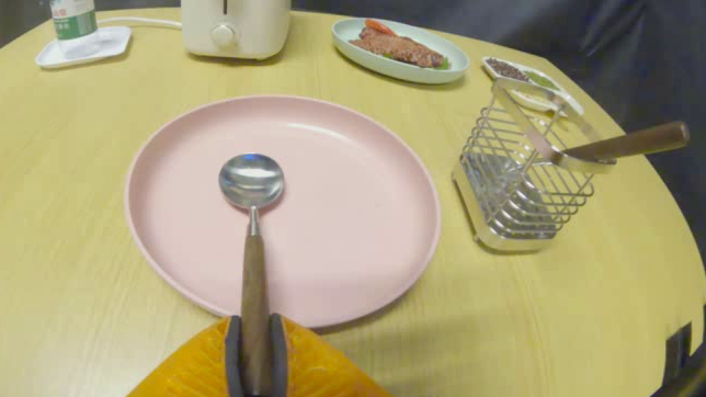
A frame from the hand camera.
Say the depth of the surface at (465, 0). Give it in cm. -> 67.7 centimeters
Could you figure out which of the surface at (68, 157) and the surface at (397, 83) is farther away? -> the surface at (397, 83)
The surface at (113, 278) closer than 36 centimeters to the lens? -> yes
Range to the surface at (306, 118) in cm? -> 29.9 centimeters
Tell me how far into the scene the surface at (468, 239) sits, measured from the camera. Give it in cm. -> 26.0 centimeters
